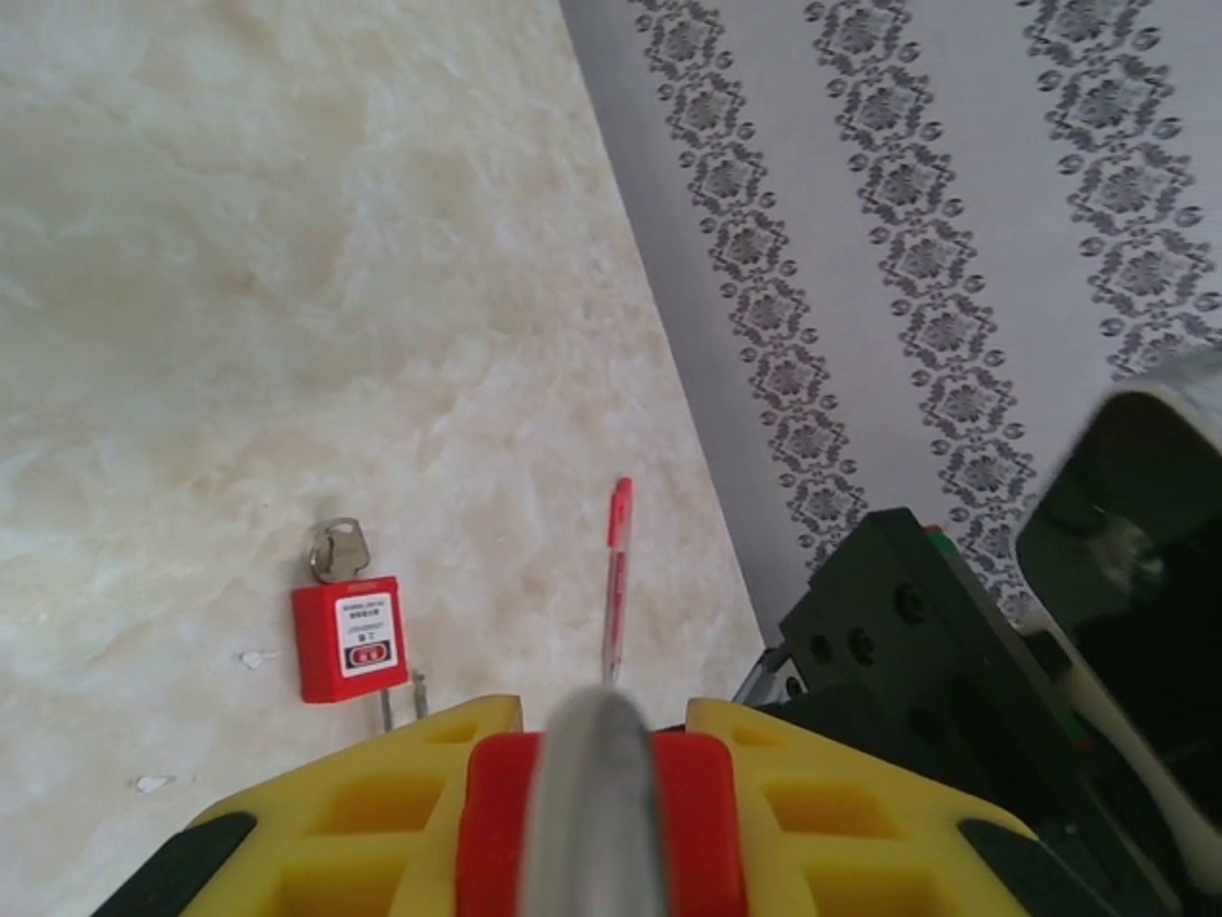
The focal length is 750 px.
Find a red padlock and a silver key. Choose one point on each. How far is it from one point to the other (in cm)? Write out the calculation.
Red padlock: pixel (348, 642), depth ≈ 29.3 cm
Silver key: pixel (340, 553), depth ≈ 30.9 cm
Gap across the image ≈ 3.4 cm
Depth gap = 30.9 - 29.3 = 1.6 cm
Distance = √(gap across the image² + depth gap²) = √(3.4² + 1.6²) = 3.8 cm
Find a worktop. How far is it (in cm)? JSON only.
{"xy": [230, 285], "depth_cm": 30.7}
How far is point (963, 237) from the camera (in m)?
0.571
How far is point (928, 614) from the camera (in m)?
0.122
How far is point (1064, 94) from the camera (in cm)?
51.8
